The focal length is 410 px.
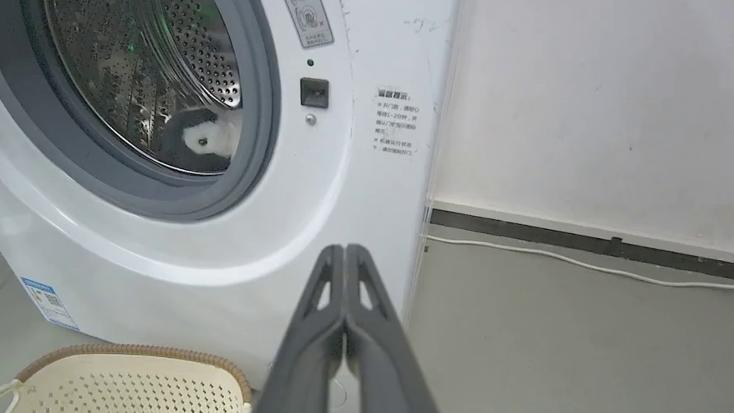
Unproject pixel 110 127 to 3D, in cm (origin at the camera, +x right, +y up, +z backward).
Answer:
(-33.7, 10.5, -50.7)

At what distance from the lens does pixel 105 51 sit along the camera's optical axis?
49.4cm

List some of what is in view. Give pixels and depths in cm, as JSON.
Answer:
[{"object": "plush toy", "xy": [207, 139], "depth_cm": 56.2}]

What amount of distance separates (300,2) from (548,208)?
0.75m

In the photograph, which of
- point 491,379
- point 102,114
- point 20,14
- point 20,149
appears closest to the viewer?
point 20,14

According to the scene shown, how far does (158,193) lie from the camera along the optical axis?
1.491 ft

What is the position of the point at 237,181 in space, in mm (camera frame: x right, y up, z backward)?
(-125, 25, -381)

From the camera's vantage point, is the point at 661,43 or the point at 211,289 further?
the point at 661,43

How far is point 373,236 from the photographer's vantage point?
352 millimetres

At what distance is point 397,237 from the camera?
347mm

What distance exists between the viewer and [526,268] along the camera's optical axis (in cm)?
86.3

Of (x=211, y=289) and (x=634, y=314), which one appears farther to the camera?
(x=634, y=314)

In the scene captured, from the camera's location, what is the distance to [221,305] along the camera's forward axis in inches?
18.43

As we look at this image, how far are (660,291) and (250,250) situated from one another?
822 millimetres

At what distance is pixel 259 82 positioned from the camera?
1.058ft

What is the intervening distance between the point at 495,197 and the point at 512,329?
0.30 metres

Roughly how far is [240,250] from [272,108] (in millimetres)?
174

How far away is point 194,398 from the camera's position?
0.51 m
